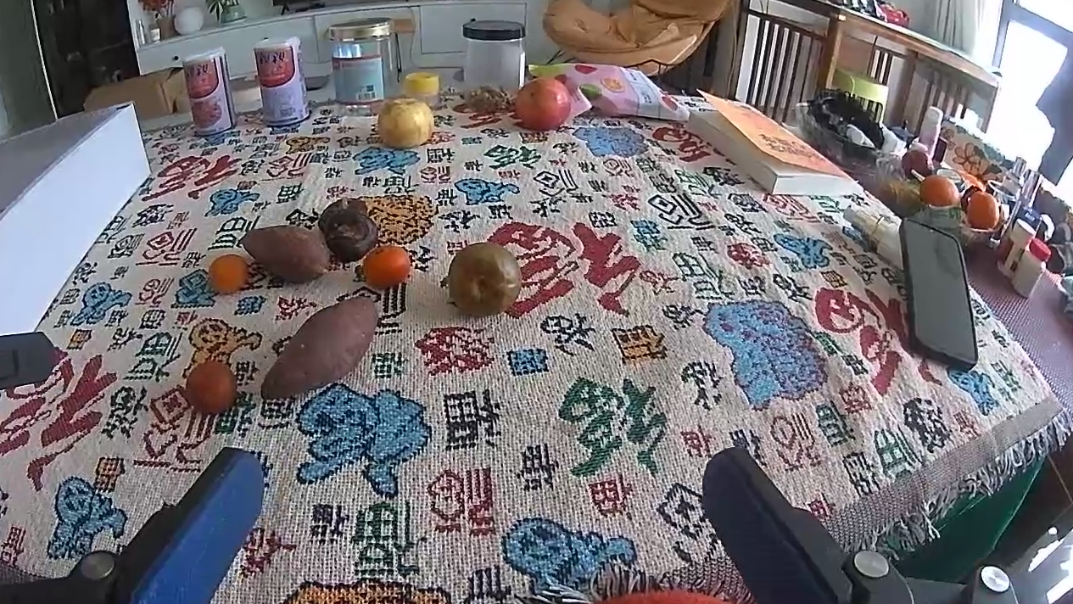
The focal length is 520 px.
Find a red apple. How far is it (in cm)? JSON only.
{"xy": [544, 102], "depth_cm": 58.2}
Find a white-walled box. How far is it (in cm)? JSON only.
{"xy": [45, 175], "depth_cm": 33.9}
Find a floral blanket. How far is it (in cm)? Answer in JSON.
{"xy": [488, 469], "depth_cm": 25.5}
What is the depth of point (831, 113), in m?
0.781
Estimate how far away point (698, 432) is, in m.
0.268
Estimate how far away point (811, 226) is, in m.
0.450
